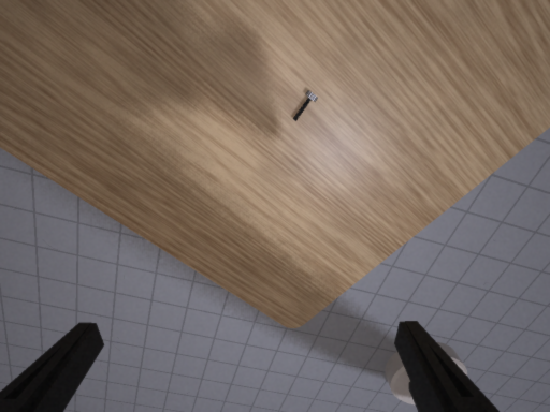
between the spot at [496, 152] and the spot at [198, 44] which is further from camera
The spot at [496, 152]
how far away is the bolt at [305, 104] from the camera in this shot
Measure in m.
Approx. 0.217 m
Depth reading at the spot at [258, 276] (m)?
Approx. 0.294 m
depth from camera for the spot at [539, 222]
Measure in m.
Approx. 0.273 m
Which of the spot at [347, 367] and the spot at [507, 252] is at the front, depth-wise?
The spot at [507, 252]
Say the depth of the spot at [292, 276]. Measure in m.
Approx. 0.295 m
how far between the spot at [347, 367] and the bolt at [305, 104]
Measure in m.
Approx. 0.319 m
